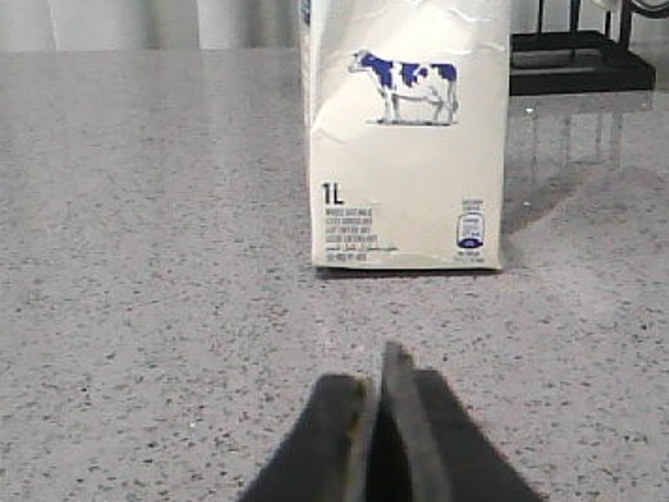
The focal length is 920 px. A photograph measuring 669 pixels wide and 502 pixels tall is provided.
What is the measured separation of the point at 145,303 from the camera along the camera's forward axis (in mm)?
346

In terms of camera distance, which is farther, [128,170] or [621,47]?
[621,47]

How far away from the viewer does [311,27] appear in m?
0.319

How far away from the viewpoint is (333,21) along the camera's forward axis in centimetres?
31.6

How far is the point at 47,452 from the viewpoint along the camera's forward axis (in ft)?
0.871

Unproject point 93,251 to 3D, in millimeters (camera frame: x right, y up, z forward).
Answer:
(-101, 0, 393)

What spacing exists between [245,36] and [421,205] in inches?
18.13

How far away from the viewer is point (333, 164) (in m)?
0.335

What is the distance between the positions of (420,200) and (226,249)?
9.3cm

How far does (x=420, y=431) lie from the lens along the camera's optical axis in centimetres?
10.1

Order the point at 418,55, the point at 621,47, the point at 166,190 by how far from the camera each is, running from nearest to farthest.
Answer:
the point at 418,55, the point at 166,190, the point at 621,47

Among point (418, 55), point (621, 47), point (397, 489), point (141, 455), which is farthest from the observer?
point (621, 47)

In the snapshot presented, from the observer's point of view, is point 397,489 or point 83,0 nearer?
point 397,489

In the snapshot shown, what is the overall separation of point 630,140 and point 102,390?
12.97 inches

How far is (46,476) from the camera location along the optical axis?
25.6cm

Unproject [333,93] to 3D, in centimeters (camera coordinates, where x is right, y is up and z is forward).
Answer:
(0.0, 5.6, 32.6)

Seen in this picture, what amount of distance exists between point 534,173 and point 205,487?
0.269m

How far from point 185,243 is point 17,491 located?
16.0 centimetres

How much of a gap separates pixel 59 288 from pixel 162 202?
0.094 m

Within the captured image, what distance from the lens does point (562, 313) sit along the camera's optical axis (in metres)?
0.325

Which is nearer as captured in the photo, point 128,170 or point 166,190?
point 166,190

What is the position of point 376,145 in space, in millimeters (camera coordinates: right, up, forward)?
(15, 38, 332)

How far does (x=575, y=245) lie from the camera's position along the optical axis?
37.5 centimetres
